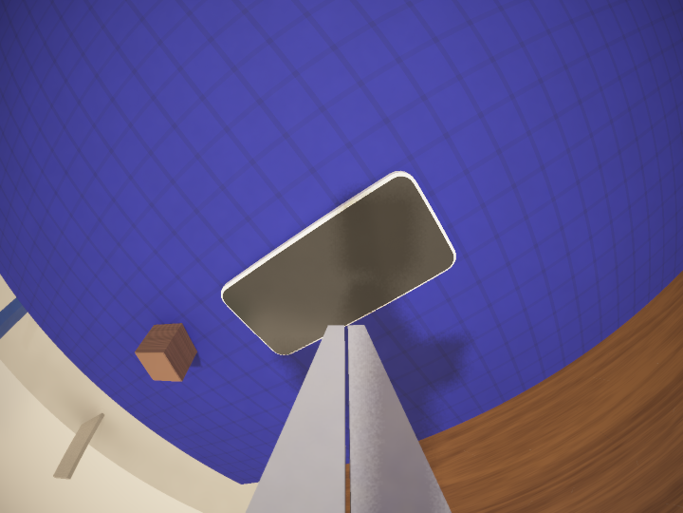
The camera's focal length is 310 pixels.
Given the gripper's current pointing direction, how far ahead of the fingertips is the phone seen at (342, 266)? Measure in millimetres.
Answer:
Approximately 103 millimetres.
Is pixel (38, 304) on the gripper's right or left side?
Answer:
Left!
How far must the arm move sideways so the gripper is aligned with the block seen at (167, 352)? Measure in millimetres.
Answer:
It comes to 139 millimetres left.
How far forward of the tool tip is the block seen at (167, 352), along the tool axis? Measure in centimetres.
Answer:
The block seen at (167, 352) is 7.6 centimetres ahead.
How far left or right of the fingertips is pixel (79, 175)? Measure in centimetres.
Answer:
Probably 21.2 centimetres left.
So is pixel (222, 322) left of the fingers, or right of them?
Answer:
left
